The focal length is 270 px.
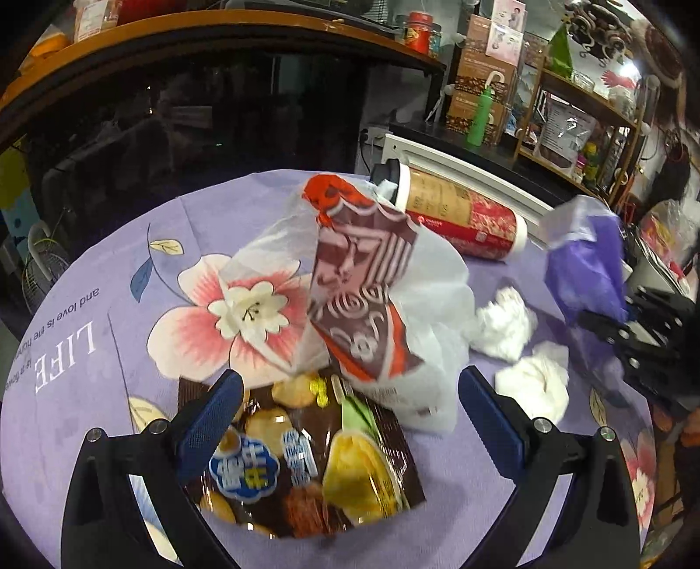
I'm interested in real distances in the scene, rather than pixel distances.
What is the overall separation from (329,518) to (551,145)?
37.41 inches

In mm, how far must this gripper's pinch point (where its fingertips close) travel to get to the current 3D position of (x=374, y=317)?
26

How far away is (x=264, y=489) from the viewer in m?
0.106

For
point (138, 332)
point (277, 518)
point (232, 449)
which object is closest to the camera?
point (277, 518)

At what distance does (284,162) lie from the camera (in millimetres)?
1286

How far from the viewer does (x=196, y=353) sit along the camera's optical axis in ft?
0.559

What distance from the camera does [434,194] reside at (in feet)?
0.763

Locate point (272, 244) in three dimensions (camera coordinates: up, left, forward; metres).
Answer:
(0.033, 0.051, 0.169)

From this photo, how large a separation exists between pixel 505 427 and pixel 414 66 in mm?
1136

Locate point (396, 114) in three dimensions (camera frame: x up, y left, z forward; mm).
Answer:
(802, -206, 999)

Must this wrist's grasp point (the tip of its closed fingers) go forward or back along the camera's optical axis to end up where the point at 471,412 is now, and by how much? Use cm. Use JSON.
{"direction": "back", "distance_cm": 3.9}

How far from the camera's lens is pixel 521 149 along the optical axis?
0.604 m

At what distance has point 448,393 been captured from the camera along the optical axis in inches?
5.55

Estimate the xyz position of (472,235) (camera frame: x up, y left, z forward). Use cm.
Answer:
(5.9, -12.4, 24.8)

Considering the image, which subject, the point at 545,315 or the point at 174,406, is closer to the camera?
the point at 174,406

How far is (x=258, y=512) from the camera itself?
9.6cm

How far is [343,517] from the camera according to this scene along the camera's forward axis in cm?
10.2

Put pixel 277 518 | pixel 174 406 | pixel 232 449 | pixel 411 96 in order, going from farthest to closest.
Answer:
pixel 411 96, pixel 174 406, pixel 232 449, pixel 277 518

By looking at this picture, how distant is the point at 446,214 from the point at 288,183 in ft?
0.765

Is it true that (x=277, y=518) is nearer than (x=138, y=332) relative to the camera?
Yes

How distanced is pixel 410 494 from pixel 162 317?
22.4 cm

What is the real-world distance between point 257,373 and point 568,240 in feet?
0.754

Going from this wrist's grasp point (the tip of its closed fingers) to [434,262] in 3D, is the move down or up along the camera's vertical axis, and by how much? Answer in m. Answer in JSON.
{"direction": "up", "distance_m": 0.052}

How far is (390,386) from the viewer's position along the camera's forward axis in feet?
0.418

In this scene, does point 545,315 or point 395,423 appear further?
point 545,315

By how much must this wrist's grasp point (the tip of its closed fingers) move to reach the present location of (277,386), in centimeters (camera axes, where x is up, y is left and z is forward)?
(-2.1, 4.3, 1.9)

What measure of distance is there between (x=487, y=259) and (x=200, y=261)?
316mm
